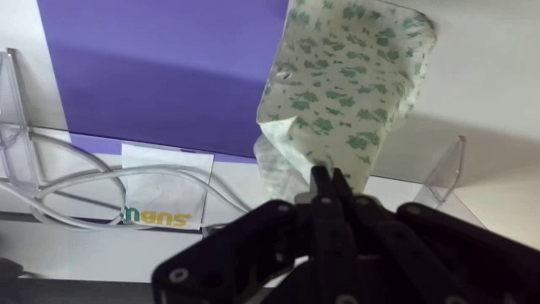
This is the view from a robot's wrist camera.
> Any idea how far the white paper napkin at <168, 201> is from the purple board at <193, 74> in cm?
21.5
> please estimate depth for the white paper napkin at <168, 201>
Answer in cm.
49.2
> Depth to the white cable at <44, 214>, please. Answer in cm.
48.7
